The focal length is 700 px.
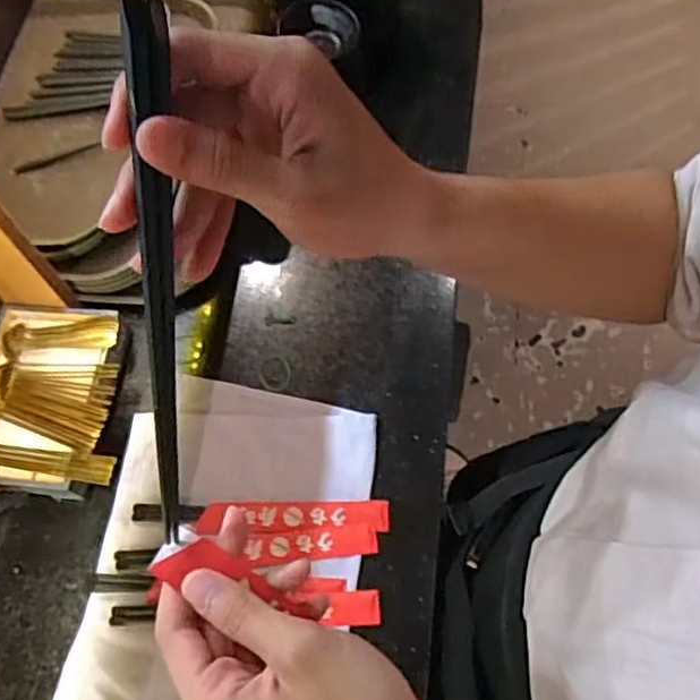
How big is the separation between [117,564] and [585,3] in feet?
6.08

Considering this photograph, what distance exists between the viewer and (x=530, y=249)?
35.2cm

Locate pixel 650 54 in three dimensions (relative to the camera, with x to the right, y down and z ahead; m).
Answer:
(0.775, -0.761, 1.834)

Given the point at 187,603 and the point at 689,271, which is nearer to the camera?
the point at 187,603

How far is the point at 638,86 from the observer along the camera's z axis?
179.3 cm

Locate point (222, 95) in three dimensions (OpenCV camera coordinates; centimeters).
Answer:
(-4.7, -9.5, 26.1)

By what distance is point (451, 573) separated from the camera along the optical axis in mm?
565

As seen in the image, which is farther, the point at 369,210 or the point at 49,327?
the point at 49,327

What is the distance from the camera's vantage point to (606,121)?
68.89 inches

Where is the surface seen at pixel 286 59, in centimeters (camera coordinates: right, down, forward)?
(-2.3, -10.4, 25.1)

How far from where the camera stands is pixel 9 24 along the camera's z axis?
75.4 cm

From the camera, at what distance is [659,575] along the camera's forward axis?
30.5 centimetres

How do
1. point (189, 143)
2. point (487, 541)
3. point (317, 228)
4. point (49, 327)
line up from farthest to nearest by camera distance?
point (49, 327) → point (487, 541) → point (317, 228) → point (189, 143)

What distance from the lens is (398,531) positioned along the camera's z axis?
58.8 cm

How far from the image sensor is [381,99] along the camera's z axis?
731 millimetres

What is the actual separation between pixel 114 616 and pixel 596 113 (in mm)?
1644

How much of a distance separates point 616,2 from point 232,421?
1760 mm

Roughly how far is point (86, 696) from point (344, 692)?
0.37m

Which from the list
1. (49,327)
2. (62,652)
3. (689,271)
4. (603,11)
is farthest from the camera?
(603,11)

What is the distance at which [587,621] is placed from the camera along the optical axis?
32.5 centimetres

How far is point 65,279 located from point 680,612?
0.58 meters

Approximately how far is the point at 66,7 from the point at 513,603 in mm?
751

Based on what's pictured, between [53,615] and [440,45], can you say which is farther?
[440,45]
